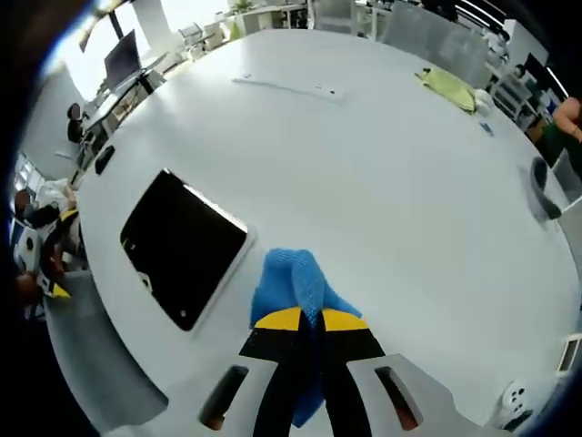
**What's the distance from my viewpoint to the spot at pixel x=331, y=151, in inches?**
It's roughly 10.2 inches from the lens.

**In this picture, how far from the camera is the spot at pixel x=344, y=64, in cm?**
The spot at pixel x=344, y=64 sits about 37.4 centimeters away.

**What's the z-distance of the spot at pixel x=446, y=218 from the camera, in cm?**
About 21.5 centimeters.

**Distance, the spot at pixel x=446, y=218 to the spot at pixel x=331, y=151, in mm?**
About 191 millimeters, straight-line.

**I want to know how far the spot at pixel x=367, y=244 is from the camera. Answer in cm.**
Its depth is about 21.0 centimeters.

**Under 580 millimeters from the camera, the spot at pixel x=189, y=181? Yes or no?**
Yes.

